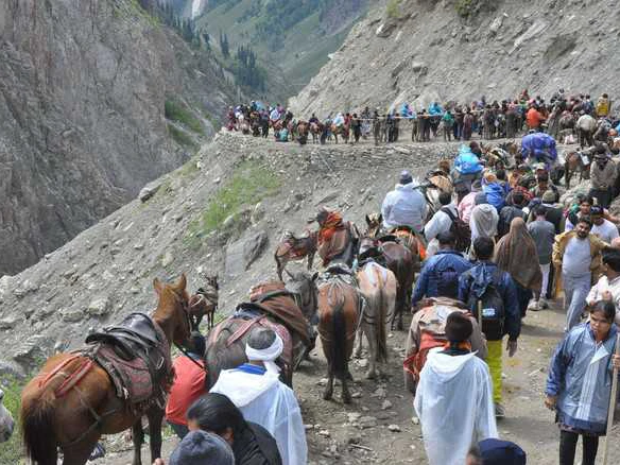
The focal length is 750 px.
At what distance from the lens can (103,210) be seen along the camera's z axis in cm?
5379

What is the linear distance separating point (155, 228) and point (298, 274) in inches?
791

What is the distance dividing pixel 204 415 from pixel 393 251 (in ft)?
22.4

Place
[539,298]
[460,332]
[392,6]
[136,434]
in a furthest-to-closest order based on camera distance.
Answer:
[392,6] > [539,298] > [136,434] > [460,332]

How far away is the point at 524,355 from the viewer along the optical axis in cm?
1012

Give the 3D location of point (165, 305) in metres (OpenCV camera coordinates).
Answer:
(-1.66, 0.83, 8.55)

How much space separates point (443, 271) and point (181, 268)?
57.6 ft

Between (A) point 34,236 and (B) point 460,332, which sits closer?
(B) point 460,332

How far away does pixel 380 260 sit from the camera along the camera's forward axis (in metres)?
10.6

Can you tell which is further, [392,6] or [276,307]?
[392,6]

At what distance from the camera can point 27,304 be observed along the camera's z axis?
29.0 m

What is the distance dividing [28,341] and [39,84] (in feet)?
116

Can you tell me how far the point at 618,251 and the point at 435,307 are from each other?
1789 millimetres

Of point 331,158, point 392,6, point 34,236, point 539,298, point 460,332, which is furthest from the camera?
point 34,236

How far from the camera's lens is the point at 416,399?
5998mm

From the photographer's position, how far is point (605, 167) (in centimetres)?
1286

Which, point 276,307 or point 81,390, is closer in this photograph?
point 81,390

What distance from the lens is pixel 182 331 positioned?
8.71 metres

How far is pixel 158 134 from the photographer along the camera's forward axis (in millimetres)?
70166

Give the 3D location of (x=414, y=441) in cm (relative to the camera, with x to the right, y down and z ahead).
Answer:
(115, 230, 822)

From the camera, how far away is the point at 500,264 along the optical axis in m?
9.42

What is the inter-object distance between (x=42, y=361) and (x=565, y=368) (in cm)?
2044

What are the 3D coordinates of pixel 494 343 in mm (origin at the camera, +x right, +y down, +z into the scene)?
(1900, 1144, 7702)
